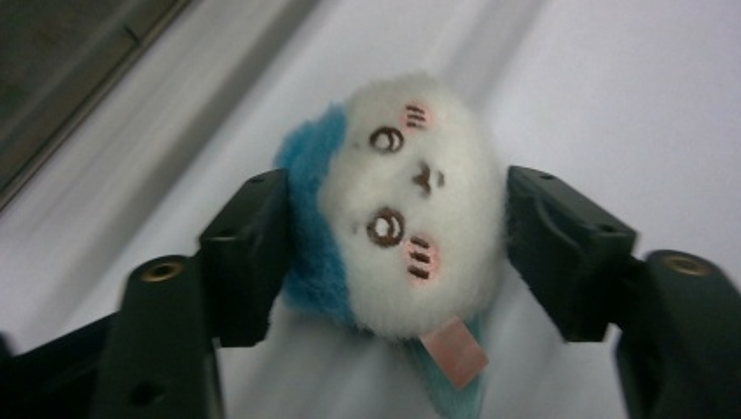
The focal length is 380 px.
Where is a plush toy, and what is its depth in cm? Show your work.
Position in the image: (397, 187)
Endpoints: (296, 245), (498, 245)
Apparent size = 498 − 296 = 202 px
Actual size ≈ 4.4 cm
Depth = focal length × actual size ÷ apparent size = 380 × 4.4 ÷ 202 = 8.3 cm
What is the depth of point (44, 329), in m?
0.110
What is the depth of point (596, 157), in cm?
12.0
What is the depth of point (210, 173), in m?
0.123
